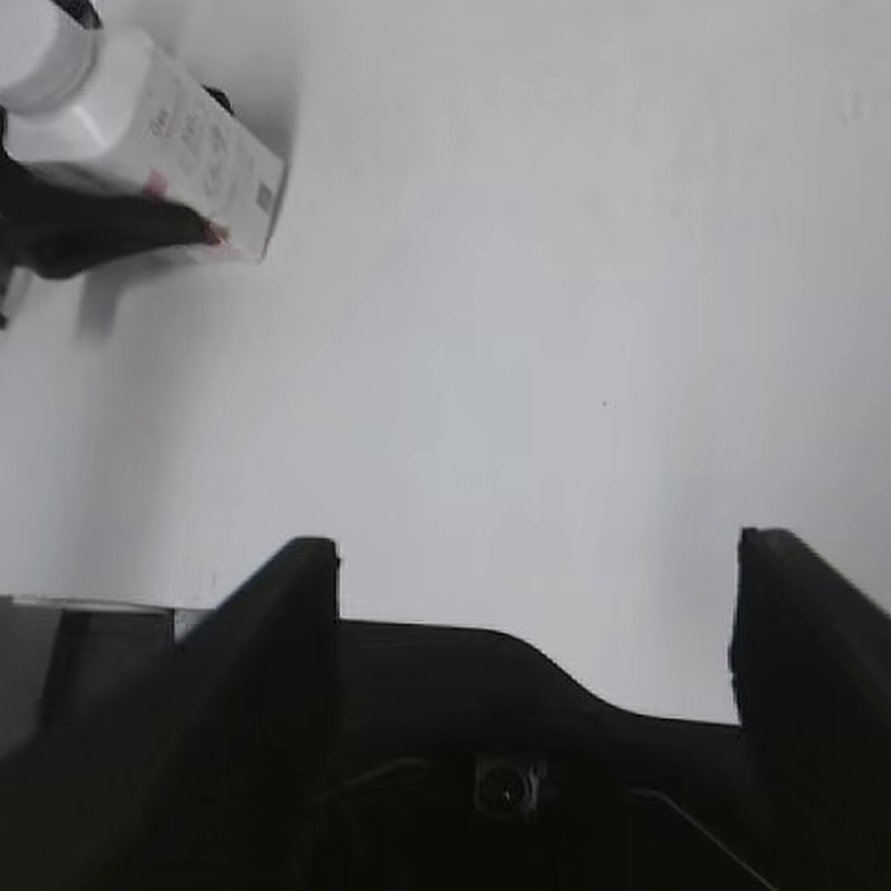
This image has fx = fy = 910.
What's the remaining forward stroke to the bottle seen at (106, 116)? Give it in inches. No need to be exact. 10 in
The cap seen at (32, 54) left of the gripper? Yes
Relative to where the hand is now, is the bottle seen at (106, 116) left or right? Left
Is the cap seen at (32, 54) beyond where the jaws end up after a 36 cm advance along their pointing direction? No
